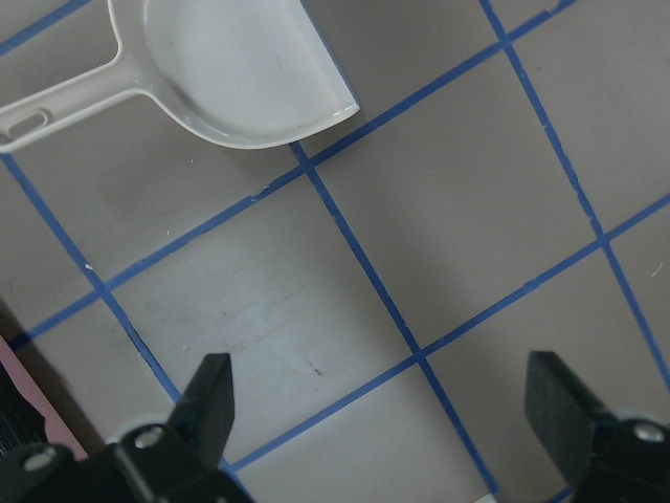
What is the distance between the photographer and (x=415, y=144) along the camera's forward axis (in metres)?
0.50

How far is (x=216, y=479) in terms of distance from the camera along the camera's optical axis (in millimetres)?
77

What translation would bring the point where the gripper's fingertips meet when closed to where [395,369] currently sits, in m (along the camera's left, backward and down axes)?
(-0.045, -0.374, 0.092)

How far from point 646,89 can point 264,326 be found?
1.579ft

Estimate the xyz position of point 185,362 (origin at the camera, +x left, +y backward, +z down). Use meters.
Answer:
(0.163, -0.506, 0.116)

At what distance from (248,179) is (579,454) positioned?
42.2cm

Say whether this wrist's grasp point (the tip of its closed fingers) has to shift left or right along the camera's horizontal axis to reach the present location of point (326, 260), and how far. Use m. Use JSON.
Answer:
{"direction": "left", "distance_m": 0.030}

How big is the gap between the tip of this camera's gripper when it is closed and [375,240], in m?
0.36

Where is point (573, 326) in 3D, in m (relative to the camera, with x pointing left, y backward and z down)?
(-0.259, -0.552, 0.087)

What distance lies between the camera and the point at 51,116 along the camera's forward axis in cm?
46.0

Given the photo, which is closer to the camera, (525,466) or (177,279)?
(177,279)

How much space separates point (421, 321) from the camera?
53.0cm

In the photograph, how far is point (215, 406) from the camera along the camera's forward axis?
124 mm

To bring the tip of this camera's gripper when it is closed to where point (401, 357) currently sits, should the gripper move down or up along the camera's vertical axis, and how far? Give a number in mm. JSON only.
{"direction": "down", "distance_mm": 79}

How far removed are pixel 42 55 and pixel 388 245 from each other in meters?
0.38

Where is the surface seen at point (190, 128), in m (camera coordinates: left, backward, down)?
(0.144, -0.458, -0.113)

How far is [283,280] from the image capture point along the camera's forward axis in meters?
0.51

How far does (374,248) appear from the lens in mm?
513

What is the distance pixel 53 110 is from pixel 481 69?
0.42 metres

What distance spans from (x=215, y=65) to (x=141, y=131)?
0.10 meters

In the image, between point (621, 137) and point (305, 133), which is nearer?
point (305, 133)

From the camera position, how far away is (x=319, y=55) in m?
0.48

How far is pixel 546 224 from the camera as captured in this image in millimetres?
532

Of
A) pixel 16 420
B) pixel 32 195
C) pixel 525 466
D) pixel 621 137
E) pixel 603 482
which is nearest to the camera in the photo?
pixel 603 482

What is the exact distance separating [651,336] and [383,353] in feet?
1.04

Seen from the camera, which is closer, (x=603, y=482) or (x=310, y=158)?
(x=603, y=482)

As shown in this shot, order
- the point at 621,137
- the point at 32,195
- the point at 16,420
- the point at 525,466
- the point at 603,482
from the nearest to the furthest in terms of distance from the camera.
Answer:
the point at 603,482, the point at 16,420, the point at 32,195, the point at 621,137, the point at 525,466
